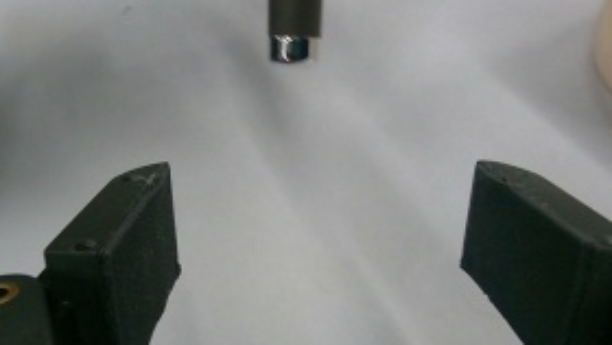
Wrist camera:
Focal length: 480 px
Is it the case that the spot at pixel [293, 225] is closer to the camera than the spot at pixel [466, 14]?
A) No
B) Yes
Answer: B)
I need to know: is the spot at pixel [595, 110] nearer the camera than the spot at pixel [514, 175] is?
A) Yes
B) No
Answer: B)
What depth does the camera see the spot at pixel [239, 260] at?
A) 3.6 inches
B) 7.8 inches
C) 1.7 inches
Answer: B)
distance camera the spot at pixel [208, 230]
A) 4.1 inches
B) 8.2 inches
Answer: B)
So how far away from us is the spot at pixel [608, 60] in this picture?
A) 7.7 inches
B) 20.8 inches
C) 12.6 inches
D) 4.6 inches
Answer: A)
